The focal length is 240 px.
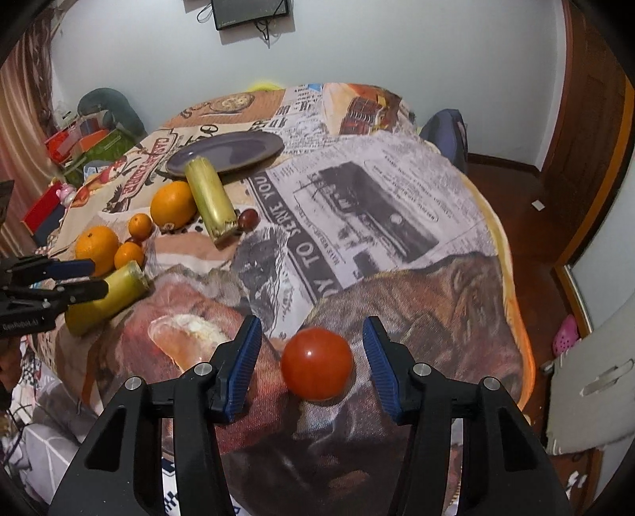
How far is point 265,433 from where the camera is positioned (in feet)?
0.44

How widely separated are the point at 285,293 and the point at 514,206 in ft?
5.19

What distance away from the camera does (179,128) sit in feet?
1.66

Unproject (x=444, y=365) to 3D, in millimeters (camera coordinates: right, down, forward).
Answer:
(101, 77, 153)

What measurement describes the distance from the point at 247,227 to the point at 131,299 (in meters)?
0.14

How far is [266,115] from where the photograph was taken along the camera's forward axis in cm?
50.6

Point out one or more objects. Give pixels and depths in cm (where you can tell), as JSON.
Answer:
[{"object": "tomato", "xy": [318, 363], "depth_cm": 13.8}, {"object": "brown wooden door", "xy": [587, 130]}, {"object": "plate", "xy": [226, 153], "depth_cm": 37.0}, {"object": "dark screen", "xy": [250, 12]}]

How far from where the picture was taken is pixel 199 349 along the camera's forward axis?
5.97 inches

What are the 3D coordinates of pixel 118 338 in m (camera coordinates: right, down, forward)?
(-0.171, 0.067, 0.162)

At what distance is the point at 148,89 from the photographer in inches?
39.60

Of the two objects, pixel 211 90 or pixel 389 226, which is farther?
pixel 211 90

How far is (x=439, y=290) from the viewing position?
19.1cm

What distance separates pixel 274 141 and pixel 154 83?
1.44 m

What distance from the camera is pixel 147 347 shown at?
15.9cm

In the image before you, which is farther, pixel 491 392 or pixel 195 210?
pixel 195 210

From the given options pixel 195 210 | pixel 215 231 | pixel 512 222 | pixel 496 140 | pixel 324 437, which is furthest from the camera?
pixel 496 140

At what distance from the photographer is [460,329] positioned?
0.554 ft

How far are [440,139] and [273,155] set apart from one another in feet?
3.88
